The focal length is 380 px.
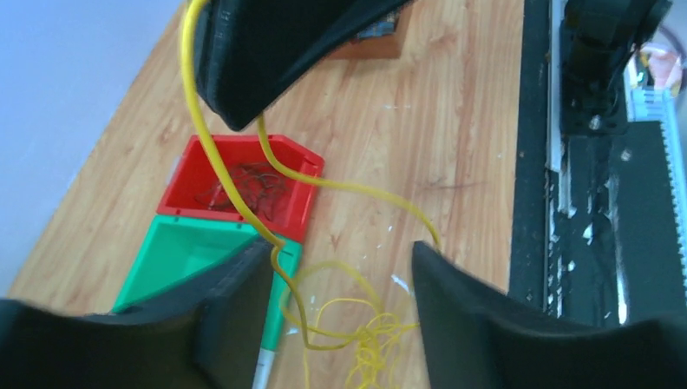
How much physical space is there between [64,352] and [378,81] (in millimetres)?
575

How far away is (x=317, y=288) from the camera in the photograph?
0.45 metres

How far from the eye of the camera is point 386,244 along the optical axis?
451 millimetres

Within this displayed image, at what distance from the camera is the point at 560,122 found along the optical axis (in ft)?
1.53

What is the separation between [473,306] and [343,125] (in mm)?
488

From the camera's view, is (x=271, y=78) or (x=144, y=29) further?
(x=144, y=29)

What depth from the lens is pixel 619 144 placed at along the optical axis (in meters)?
0.43

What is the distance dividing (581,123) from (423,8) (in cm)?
32.7

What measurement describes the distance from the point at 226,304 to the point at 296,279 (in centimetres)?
38.0

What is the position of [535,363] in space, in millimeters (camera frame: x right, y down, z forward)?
(27, 24, 51)

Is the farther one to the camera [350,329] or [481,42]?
[481,42]

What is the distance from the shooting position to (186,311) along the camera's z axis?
0.243ft

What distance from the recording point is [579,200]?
41.7 centimetres

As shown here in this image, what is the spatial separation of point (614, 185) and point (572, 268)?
0.364 feet

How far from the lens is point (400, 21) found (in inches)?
23.02

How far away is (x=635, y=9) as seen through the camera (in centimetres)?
36.2

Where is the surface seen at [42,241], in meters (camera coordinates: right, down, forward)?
(-0.487, 0.076, 0.599)

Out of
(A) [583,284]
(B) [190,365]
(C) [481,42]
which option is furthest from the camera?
(C) [481,42]

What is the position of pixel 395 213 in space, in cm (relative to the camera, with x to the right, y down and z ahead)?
(6.4, 2.3, 46.7)

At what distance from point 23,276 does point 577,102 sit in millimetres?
833

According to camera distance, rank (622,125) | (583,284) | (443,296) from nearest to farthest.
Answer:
(443,296)
(583,284)
(622,125)

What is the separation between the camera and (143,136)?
0.66 m

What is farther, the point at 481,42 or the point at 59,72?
the point at 59,72
